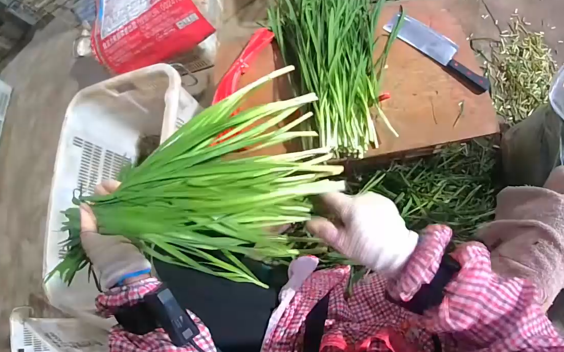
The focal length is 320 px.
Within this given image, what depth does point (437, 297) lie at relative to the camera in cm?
31.4

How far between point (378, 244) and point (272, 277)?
571 mm

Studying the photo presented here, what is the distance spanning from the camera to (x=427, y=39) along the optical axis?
59.1 centimetres

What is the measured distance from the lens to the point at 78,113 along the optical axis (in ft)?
2.793

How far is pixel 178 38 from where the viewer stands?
85.2 centimetres

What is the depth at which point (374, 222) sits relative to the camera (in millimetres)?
319

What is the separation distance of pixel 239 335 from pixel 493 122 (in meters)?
0.630

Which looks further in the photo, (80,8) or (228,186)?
(80,8)

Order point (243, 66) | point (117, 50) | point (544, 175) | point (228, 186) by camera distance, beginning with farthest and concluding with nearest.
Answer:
point (117, 50) → point (243, 66) → point (544, 175) → point (228, 186)

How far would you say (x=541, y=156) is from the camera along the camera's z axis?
49.4 centimetres

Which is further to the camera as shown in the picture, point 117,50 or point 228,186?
point 117,50

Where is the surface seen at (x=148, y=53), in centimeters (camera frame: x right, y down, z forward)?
(-42.4, -38.5, 88.6)

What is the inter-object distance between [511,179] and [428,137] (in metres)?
0.290

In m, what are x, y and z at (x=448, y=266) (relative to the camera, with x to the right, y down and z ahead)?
(0.183, 0.103, 0.301)

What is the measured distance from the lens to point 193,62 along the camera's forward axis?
1024mm

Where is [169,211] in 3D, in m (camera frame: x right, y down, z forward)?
(-0.126, 0.042, 0.340)

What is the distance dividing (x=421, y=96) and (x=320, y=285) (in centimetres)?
41.3

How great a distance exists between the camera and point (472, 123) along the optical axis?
1.748 feet

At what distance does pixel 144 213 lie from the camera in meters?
0.337

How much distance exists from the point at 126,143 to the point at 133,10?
0.465 metres

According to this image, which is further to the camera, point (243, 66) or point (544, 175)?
point (243, 66)

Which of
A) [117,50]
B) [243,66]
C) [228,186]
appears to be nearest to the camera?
[228,186]

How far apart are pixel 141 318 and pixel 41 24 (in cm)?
288.7
